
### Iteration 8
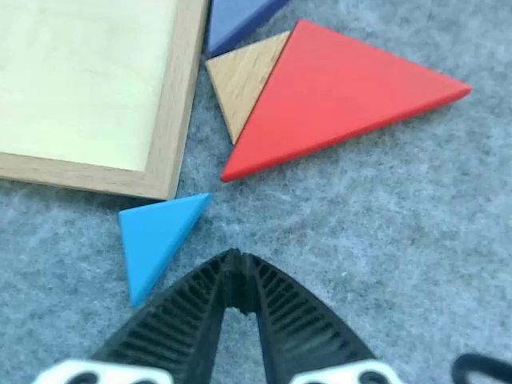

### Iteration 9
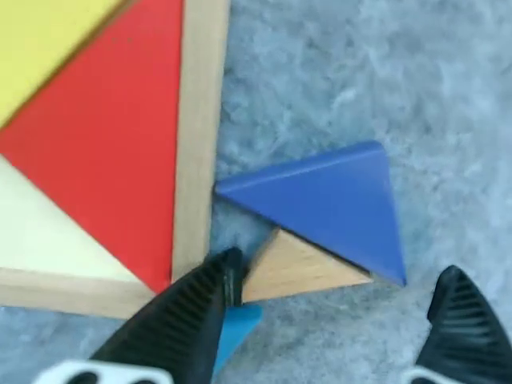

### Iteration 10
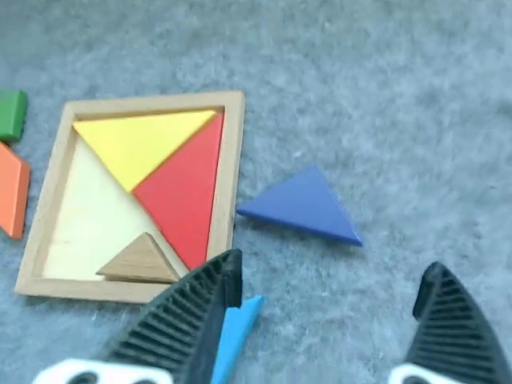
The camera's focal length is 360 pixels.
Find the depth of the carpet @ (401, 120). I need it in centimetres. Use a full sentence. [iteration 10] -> From the lens, the carpet @ (401, 120) is about 19.2 centimetres away.
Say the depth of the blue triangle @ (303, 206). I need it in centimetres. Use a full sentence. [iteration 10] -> The camera sees the blue triangle @ (303, 206) at a depth of 17.9 centimetres.
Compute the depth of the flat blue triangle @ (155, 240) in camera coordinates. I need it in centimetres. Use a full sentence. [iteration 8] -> The flat blue triangle @ (155, 240) lies at roughly 12.9 centimetres from the camera.
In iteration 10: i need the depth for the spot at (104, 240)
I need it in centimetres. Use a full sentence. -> The photo places the spot at (104, 240) at a depth of 20.8 centimetres.
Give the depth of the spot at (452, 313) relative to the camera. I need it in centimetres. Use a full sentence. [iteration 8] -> The estimated depth of the spot at (452, 313) from the camera is 12.4 centimetres.
